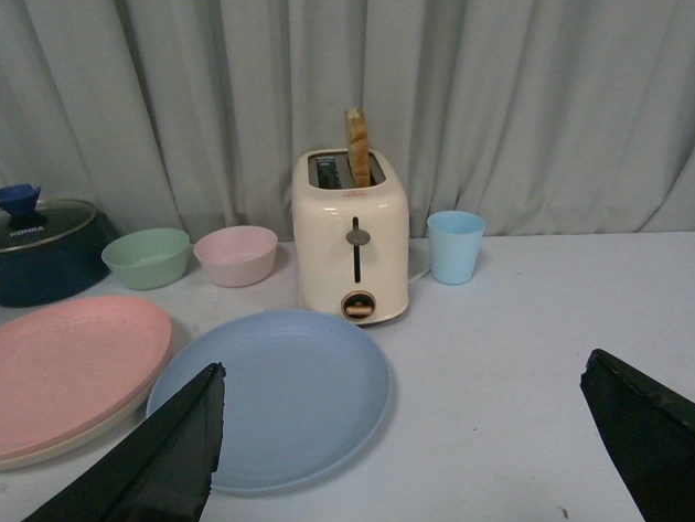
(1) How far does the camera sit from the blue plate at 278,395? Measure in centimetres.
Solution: Roughly 43.5 centimetres from the viewpoint.
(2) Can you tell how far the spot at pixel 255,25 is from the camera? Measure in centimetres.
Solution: Estimated at 53.6 centimetres.
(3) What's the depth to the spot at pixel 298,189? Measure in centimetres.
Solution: Estimated at 49.8 centimetres.
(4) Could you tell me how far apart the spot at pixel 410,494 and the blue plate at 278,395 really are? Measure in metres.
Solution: Just about 0.158 metres.
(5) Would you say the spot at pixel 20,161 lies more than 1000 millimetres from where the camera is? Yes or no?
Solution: no
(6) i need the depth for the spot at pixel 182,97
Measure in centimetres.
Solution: It's roughly 59.4 centimetres from the lens.
